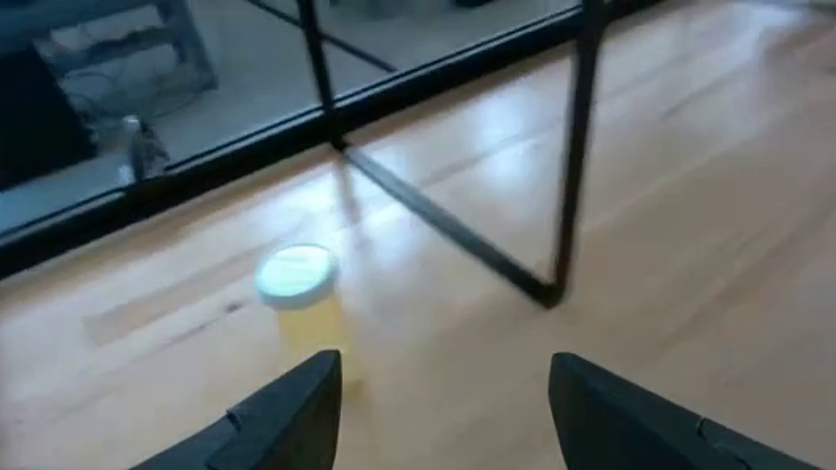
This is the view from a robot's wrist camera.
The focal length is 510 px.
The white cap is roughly 2.7 centimetres across.
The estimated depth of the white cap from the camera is 16.7 centimetres.
